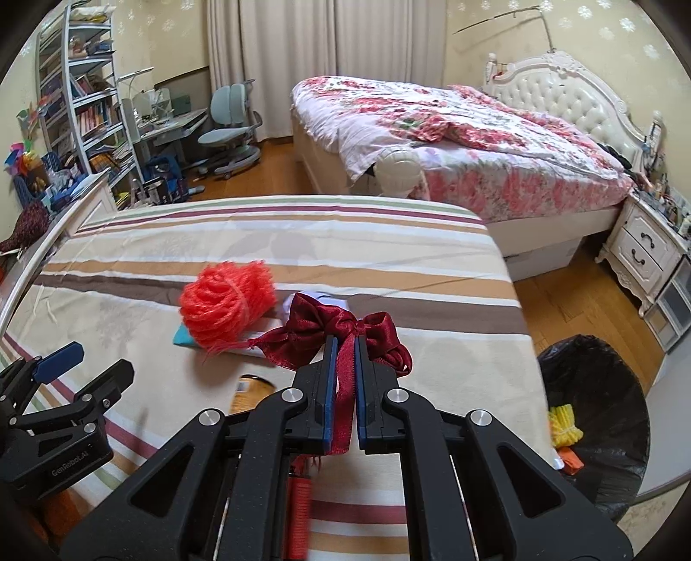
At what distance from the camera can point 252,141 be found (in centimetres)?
238.4

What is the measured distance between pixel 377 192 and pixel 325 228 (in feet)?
1.033

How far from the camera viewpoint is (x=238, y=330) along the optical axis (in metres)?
0.158

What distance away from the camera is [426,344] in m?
0.180

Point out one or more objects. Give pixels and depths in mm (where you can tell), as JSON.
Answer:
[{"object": "floral bed", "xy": [453, 129], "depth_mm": 522}, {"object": "chair", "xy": [228, 129], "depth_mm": 1894}, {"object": "white nightstand", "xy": [648, 259]}, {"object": "dark red ribbon bow", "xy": [332, 328], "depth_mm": 123}, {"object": "striped bed cover", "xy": [302, 241], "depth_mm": 265}, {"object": "black bag", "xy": [604, 414]}]

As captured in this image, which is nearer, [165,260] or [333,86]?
[165,260]

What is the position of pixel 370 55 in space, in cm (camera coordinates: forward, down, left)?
(199.8, -227.9, -24.8)

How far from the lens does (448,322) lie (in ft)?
0.634

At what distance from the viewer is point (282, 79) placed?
200.6 cm

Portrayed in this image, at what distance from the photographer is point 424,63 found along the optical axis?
214.3 cm

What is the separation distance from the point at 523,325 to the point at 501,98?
2.791m

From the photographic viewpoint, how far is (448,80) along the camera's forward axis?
91.62 inches

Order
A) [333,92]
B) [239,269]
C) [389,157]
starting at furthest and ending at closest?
[333,92], [389,157], [239,269]

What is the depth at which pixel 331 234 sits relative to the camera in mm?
272

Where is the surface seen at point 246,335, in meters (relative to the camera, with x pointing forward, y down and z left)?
(0.177, 0.040, 0.071)

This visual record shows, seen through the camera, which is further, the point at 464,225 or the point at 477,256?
the point at 464,225

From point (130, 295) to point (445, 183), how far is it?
2.002 feet

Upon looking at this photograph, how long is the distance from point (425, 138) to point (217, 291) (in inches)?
22.59
